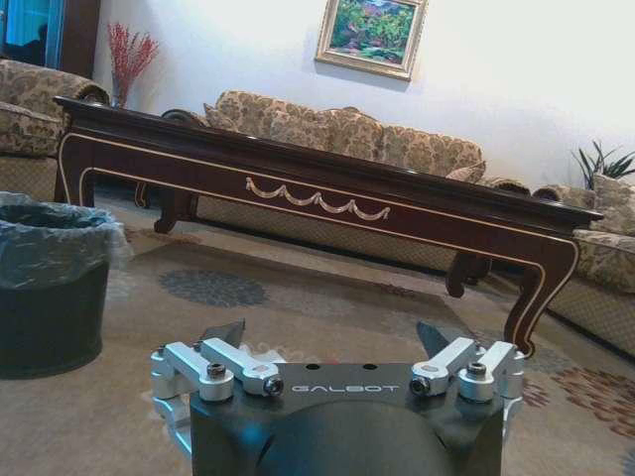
**Question:** Give me the range from the camera to pixel x=333, y=90.
**Answer:** around 3.19 m

**Question:** Which one is more in the foreground, pixel x=254, y=65 or pixel x=204, y=124?
**Answer:** pixel x=204, y=124

**Question:** Give me the range from the camera to pixel x=460, y=255.
**Answer:** around 1.95 m

